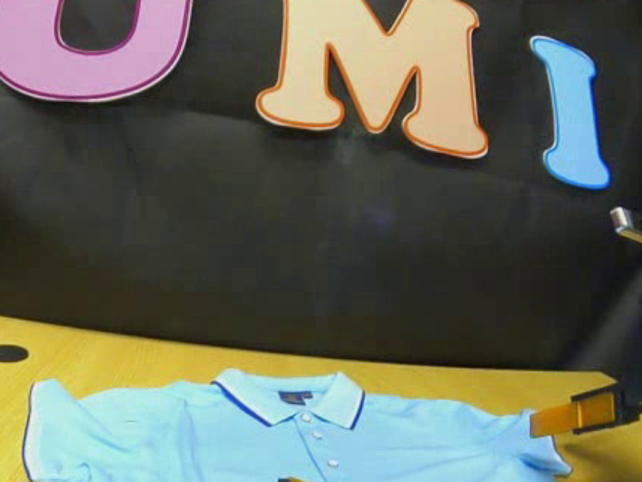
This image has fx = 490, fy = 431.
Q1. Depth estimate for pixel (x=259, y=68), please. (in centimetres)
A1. 56 cm

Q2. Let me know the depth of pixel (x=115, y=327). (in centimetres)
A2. 55 cm

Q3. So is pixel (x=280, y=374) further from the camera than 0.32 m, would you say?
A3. yes

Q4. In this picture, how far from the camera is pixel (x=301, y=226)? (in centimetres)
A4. 60 cm

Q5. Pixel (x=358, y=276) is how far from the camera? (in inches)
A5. 25 in

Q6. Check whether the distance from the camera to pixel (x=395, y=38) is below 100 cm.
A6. yes

